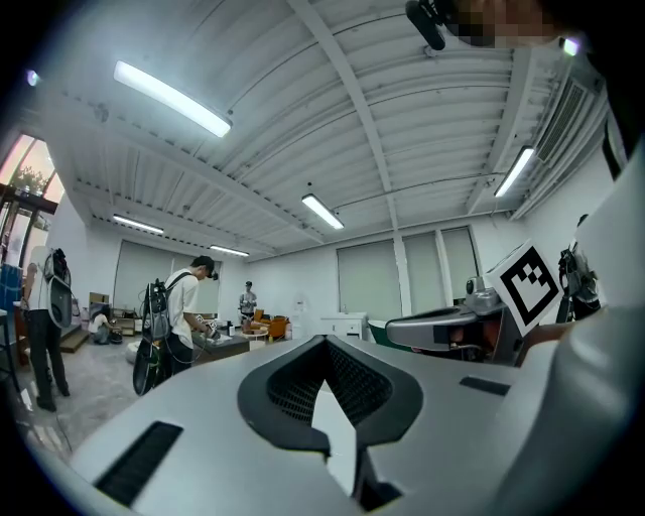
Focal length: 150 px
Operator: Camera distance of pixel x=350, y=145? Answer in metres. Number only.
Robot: 1.54
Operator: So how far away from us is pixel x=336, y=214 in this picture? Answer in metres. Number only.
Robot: 3.10
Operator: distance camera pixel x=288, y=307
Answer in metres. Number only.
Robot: 4.54
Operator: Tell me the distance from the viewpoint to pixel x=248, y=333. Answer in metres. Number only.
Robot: 3.07
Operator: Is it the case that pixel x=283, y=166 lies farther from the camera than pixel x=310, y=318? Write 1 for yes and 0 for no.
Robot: 0
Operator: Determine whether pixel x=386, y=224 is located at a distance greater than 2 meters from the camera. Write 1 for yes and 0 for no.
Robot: 1
